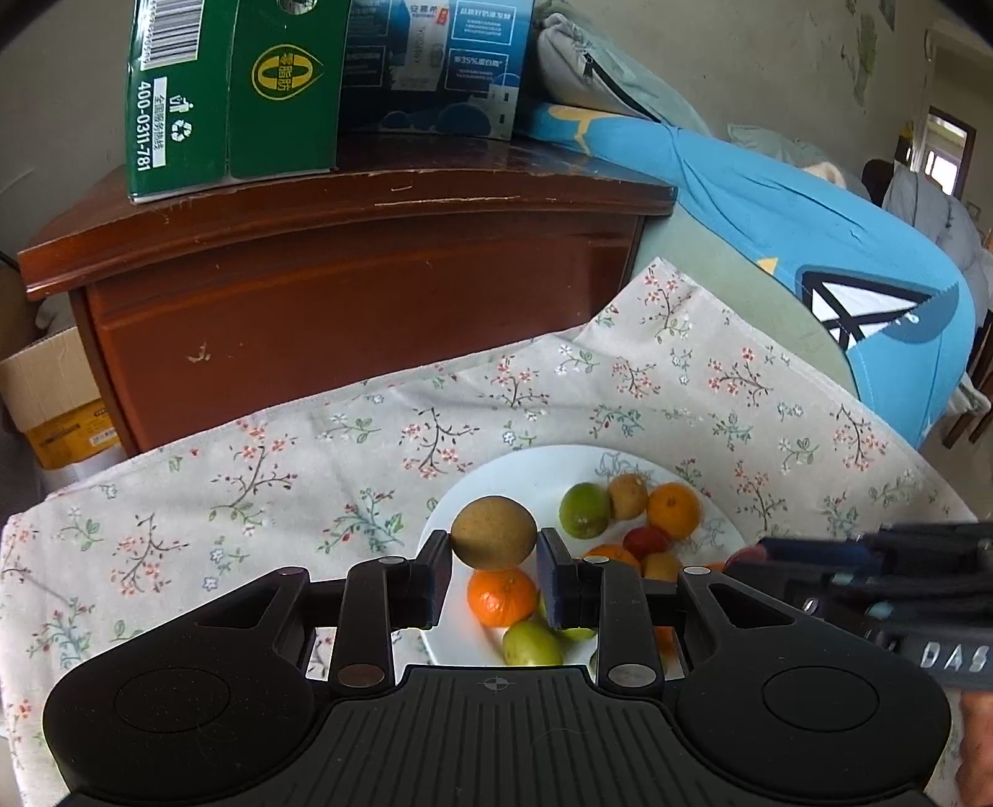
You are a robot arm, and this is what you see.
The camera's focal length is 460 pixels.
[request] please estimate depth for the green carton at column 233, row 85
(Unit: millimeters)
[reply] 146 mm
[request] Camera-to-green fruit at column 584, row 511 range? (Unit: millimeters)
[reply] 248 mm
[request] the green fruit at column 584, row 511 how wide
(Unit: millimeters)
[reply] 29 mm
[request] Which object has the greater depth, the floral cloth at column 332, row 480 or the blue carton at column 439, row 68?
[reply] the blue carton
